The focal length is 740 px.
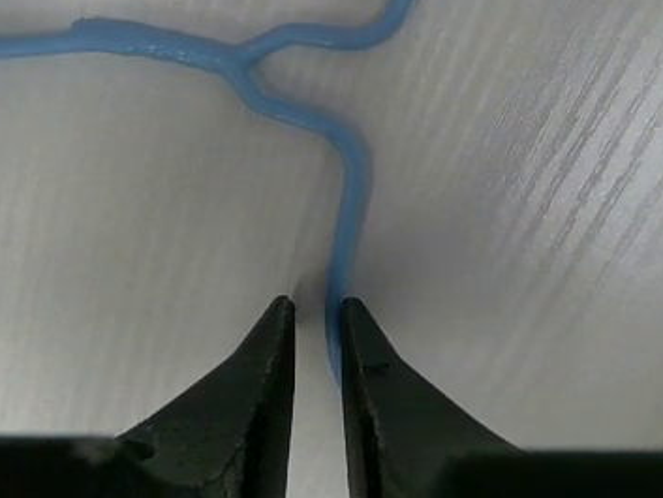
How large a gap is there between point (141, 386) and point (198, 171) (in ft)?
0.17

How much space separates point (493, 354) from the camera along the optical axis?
15.2 centimetres

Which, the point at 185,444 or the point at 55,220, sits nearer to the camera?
the point at 185,444

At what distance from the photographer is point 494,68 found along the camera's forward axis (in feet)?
0.43

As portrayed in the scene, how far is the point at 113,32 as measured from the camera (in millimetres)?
137

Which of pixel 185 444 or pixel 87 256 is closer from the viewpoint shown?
pixel 185 444

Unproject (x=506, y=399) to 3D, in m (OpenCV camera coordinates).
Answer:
(0.037, 0.032, 0.155)

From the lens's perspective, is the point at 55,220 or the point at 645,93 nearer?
the point at 645,93

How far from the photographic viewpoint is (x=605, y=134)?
5.24 inches

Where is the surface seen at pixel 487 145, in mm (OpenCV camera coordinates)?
(29, -19, 136)

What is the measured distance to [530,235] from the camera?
0.14 meters

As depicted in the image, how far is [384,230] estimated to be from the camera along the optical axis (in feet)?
0.47

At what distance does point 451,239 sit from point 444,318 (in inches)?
0.68

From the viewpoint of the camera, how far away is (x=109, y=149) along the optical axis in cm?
14.5

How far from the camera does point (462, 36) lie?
130 mm

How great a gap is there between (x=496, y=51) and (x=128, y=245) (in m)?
0.08

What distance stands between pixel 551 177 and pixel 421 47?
1.35 inches
